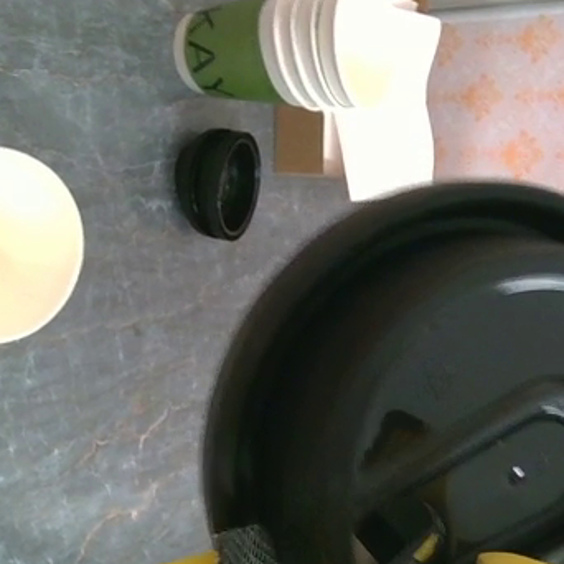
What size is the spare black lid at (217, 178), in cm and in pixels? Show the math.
Real size ≈ 8.5 cm
Endpoints: (217, 129), (217, 238)
Size in pixels = 238 − 129 = 109 px
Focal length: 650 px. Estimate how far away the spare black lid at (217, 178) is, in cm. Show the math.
Depth = focal length × real size ÷ size in pixels = 650 × 8.5 ÷ 109 = 50.7 cm
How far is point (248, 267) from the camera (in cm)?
62.2
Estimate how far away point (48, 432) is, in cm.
45.8
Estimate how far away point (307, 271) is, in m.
0.104
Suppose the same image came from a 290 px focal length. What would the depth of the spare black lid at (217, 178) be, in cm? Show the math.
Depth = focal length × real size ÷ size in pixels = 290 × 8.5 ÷ 109 = 22.6 cm
